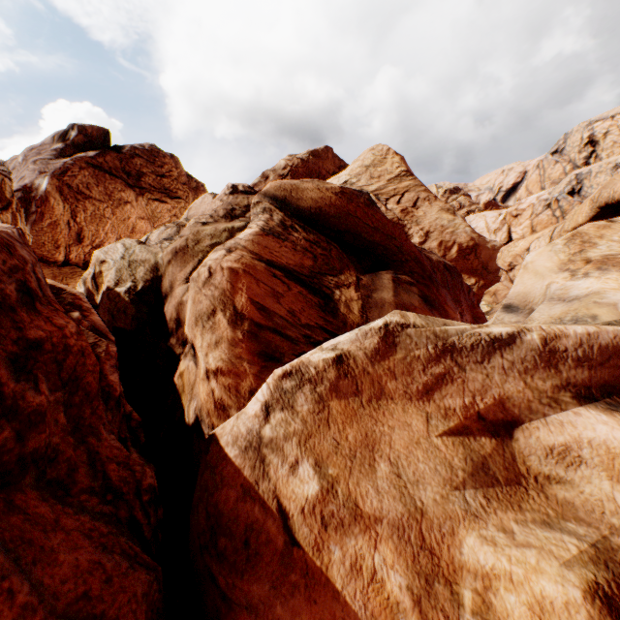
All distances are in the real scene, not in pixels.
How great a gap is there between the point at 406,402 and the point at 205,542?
3.17 m

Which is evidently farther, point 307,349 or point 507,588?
point 307,349

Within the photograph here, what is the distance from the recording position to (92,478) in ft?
14.1

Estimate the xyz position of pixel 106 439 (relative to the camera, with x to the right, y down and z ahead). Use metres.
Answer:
(-3.29, 2.09, 5.00)

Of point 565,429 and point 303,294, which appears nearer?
point 565,429

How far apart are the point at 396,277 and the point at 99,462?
8511 millimetres

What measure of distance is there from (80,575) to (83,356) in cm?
291

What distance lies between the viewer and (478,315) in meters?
15.7

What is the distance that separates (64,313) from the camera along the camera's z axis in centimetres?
466

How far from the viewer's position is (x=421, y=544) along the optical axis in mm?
3504

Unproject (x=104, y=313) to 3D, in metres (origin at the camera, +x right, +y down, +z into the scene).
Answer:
(-7.22, 0.12, 10.87)

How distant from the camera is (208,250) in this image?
426 inches

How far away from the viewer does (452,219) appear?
118 feet

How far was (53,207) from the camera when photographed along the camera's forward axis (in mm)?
24438

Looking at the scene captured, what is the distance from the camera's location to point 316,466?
3984 mm

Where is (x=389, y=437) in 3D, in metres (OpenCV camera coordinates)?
(1.08, 1.73, 4.21)

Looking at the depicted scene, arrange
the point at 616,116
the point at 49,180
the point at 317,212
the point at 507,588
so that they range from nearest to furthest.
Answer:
1. the point at 507,588
2. the point at 317,212
3. the point at 49,180
4. the point at 616,116

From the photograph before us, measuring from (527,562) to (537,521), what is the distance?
45 centimetres

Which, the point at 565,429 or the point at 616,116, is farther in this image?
the point at 616,116

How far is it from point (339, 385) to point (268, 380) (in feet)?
3.56

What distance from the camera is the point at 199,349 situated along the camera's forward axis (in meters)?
7.39

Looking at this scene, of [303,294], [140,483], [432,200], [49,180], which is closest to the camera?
[140,483]

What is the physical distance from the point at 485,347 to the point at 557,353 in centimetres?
76
